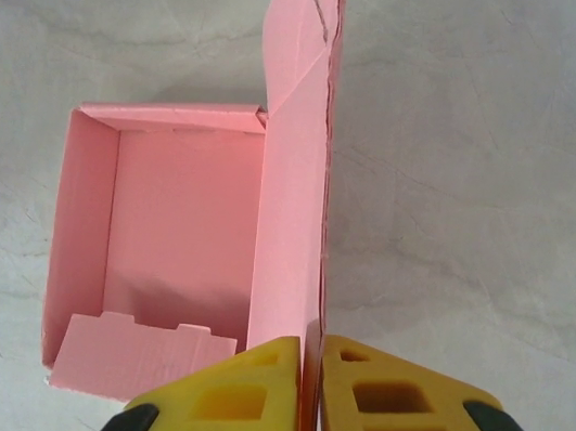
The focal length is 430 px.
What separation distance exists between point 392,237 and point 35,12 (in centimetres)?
28.3

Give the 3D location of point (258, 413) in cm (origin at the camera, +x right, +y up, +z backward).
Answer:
(-0.5, -3.2, -7.1)

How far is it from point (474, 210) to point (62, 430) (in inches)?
11.30

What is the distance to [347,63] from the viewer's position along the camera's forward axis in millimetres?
250

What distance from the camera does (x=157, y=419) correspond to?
2.43 inches

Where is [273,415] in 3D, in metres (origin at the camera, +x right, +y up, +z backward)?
(-0.002, -0.029, -0.062)

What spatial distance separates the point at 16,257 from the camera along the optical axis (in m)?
0.29

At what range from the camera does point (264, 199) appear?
0.25 meters

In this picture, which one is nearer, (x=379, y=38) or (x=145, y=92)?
(x=379, y=38)

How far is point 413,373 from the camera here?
7.2 cm

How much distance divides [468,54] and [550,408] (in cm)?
20.0

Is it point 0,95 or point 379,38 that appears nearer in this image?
point 379,38

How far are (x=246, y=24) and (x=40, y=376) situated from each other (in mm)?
261

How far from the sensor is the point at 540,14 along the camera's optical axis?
23.0 cm

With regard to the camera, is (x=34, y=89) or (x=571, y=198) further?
(x=34, y=89)

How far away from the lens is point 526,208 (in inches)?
9.04

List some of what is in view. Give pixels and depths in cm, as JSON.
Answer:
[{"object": "open shallow tray", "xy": [177, 225], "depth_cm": 26.5}]

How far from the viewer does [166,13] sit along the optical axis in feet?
0.90
